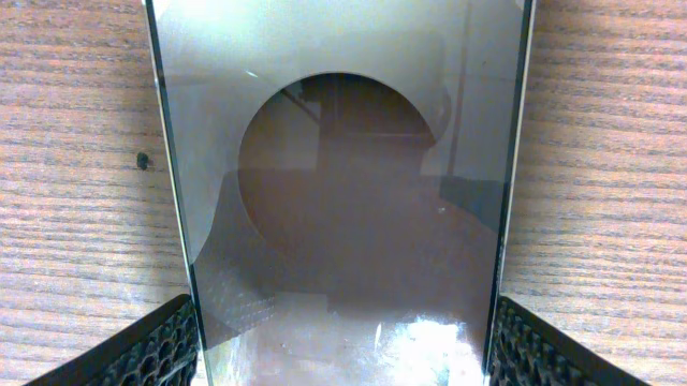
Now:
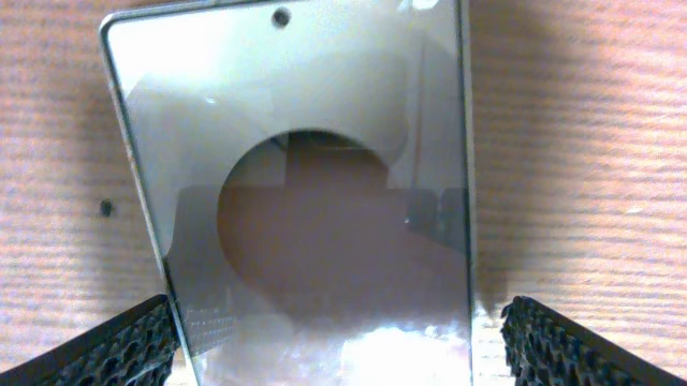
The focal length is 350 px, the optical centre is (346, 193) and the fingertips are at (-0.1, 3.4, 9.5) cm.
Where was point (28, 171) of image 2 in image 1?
[66, 121]
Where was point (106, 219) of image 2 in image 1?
[143, 172]
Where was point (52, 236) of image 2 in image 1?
[90, 190]
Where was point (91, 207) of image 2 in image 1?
[128, 160]
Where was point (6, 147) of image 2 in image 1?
[44, 95]
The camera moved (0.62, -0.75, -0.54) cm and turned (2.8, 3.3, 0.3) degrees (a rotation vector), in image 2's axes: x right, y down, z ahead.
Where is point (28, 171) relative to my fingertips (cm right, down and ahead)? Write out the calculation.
Match in image 1: (66, 121)
Lens distortion: small
Without the rotation = (66, 121) rotated by (-2.8, -3.3, -0.3) degrees = (34, 137)
Parallax in y = 137 - 171 = -34 px
Pixels from centre = 137 - 193 = -56 px
Depth = (focal length * move down - pixels from centre * move ahead) / parallax = (350 * (-0.75) - (-56) * (-0.54)) / (-34) = (-262.5 - 30.24) / (-34) = -292.74 / (-34) = 8.6 cm
Right of the camera = (x - centre x) * depth / focal length = (28 - 346) * 8.6 / 350 = -7.8 cm
Down from the camera = (y - centre y) * depth / focal length = (171 - 193) * 8.6 / 350 = -0.5 cm
Offset = (right, down, depth) - fingertips = (-7.8, -0.5, 8.6) - (-0.1, 3.4, 9.5) = (-7.7, -3.9, -0.9) cm
Between the fingers? no
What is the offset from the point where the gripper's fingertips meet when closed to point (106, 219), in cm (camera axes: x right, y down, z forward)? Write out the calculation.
Match in image 1: (143, 172)
Lens distortion: small
Without the rotation = (143, 172) rotated by (-2.8, -3.3, -0.3) degrees = (115, 190)
Parallax in y = 190 - 219 = -29 px
Pixels from centre = 190 - 193 = -3 px
Depth = (focal length * move down - pixels from centre * move ahead) / parallax = (350 * (-0.75) - (-3) * (-0.54)) / (-29) = (-262.5 - 1.62) / (-29) = -264.12 / (-29) = 9.1 cm
Right of the camera = (x - centre x) * depth / focal length = (106 - 346) * 9.1 / 350 = -6.2 cm
Down from the camera = (y - centre y) * depth / focal length = (219 - 193) * 9.1 / 350 = 0.7 cm
Offset = (right, down, depth) - fingertips = (-6.2, 0.7, 9.1) - (-0.1, 3.4, 9.5) = (-6.1, -2.7, -0.4) cm
Between the fingers? no
